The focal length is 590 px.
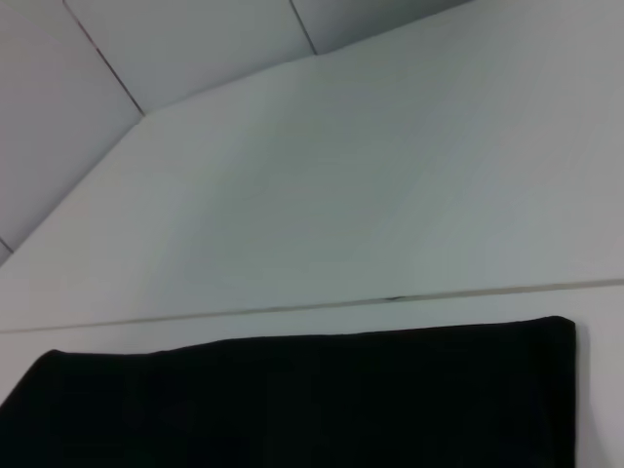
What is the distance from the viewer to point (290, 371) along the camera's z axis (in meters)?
0.438

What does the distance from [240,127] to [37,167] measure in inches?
14.95

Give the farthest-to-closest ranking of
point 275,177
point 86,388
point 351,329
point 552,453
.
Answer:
1. point 275,177
2. point 86,388
3. point 351,329
4. point 552,453

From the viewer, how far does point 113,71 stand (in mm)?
1156

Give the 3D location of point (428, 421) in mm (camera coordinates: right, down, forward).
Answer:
(65, 110, 349)

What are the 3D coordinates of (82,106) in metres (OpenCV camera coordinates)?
(-0.433, -0.236, 1.096)

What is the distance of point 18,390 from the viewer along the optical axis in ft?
1.939

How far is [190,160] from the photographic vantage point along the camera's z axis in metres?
0.901

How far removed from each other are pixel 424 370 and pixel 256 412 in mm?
126

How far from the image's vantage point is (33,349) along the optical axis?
26.23 inches

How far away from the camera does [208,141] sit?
92.8 cm

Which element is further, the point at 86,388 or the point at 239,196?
the point at 239,196

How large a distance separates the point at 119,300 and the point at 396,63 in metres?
0.479

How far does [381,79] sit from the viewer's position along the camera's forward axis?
2.620 ft

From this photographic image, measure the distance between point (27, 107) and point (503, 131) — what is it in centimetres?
80.9

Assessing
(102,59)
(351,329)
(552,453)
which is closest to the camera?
(552,453)

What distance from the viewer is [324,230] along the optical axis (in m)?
0.573

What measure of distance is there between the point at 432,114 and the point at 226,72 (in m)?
0.557

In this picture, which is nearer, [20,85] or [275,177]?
[275,177]

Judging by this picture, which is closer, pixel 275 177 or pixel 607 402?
pixel 607 402

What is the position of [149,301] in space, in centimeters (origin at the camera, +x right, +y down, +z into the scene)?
(-17.7, 7.0, 62.5)

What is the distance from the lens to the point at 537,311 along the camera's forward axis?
0.382 m

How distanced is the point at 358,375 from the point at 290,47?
75.6cm
